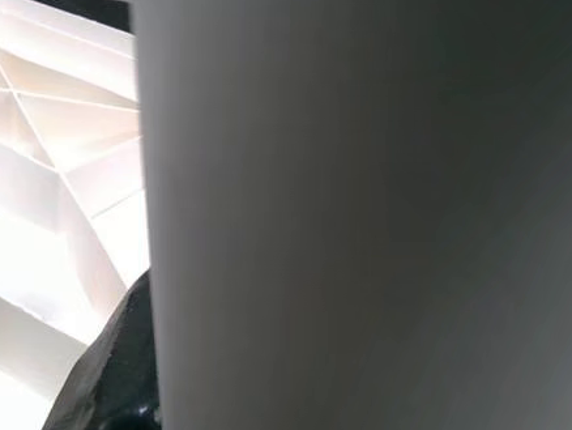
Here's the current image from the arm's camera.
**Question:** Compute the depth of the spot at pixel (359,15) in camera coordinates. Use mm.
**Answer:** Maybe 45 millimetres.

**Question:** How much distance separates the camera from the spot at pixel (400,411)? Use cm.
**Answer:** It's 6.1 centimetres away.

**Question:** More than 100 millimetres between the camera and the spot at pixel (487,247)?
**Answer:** Nope

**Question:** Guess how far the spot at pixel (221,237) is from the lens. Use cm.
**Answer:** Roughly 5.5 centimetres from the viewpoint.

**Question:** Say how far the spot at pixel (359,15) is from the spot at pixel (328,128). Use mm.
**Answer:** Estimated: 10 millimetres.

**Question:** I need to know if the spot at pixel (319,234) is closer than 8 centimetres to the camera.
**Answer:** Yep

